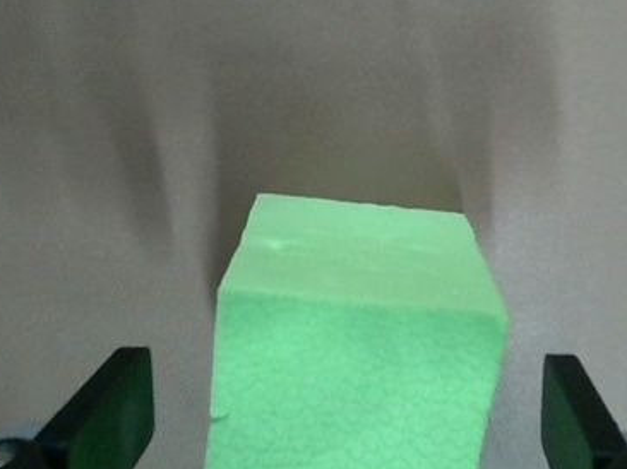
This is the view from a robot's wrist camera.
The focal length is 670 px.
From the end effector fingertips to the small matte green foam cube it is 3.6cm.
